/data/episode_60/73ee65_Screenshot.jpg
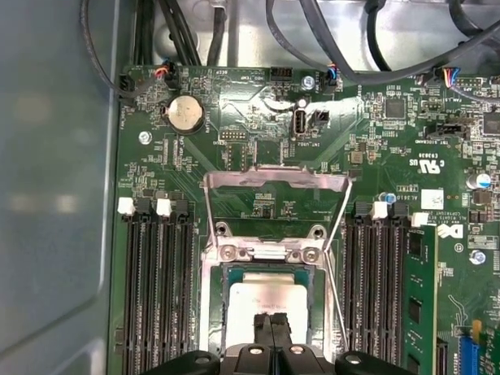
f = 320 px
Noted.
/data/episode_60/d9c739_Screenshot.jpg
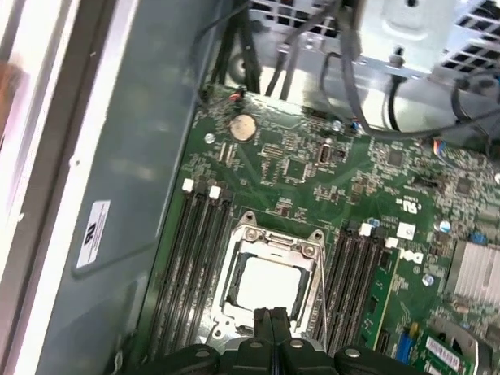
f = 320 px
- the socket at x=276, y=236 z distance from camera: 25 centimetres
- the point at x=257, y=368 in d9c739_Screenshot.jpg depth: 9 centimetres
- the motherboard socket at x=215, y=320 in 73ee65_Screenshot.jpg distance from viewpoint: 18 centimetres
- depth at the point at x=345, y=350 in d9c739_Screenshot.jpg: 11 centimetres
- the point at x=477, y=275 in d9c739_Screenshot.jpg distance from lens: 24 centimetres
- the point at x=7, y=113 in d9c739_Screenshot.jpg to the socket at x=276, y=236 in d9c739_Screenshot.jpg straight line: 25 centimetres
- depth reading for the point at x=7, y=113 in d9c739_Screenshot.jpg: 28 centimetres
